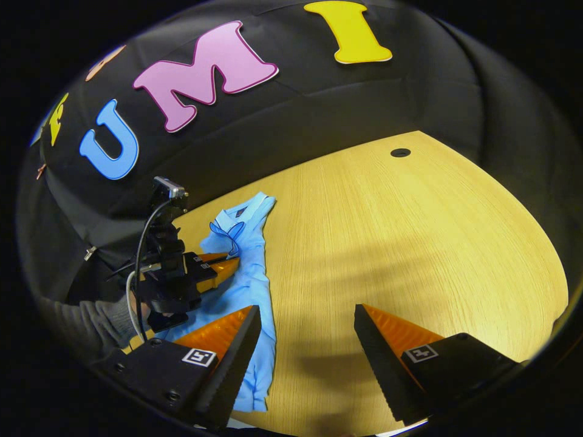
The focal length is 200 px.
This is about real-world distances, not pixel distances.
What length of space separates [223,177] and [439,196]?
60.1 centimetres

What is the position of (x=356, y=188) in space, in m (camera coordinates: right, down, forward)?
(0.127, -0.068, 0.365)

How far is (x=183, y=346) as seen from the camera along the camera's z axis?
0.217ft

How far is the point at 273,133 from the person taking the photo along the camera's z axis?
0.495 metres

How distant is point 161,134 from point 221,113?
0.678 feet

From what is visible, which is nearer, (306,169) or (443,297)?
(443,297)

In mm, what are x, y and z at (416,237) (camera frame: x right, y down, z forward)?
(168, 28, 221)

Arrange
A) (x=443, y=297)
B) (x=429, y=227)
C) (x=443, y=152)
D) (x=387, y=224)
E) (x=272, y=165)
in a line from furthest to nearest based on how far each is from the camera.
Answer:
(x=272, y=165) > (x=443, y=152) > (x=387, y=224) > (x=429, y=227) > (x=443, y=297)

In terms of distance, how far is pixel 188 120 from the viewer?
42.5cm

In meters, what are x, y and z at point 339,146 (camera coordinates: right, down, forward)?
(0.140, -0.244, 0.530)

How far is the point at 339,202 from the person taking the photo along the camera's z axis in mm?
356

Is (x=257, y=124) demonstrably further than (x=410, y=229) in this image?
Yes

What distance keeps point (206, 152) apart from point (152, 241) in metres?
0.412

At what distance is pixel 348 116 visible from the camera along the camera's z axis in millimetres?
450

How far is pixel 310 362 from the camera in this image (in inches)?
6.36

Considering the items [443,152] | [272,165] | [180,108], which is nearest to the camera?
[443,152]

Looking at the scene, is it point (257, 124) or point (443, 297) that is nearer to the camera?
point (443, 297)

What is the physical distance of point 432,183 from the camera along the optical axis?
0.898ft

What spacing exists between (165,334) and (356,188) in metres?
0.527

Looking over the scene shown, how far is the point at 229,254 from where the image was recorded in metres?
0.374

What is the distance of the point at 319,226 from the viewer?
33.1cm

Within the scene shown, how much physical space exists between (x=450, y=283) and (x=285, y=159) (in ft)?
1.778

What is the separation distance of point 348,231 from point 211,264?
0.240m
